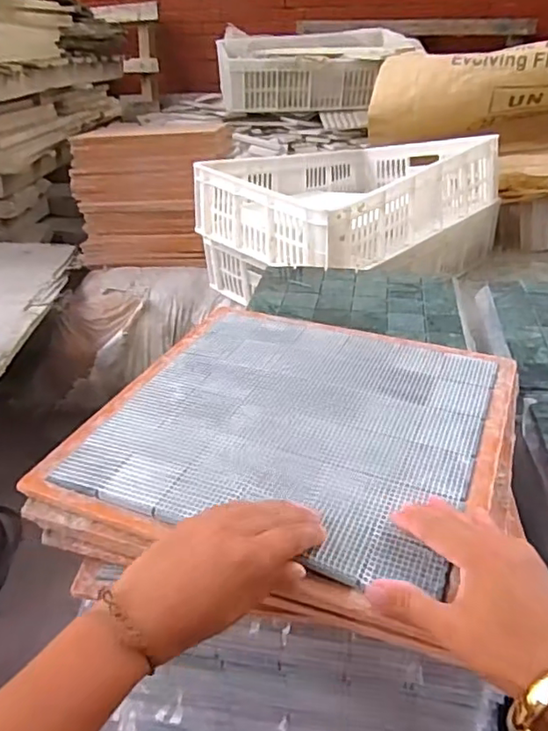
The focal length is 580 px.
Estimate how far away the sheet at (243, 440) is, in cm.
52.0
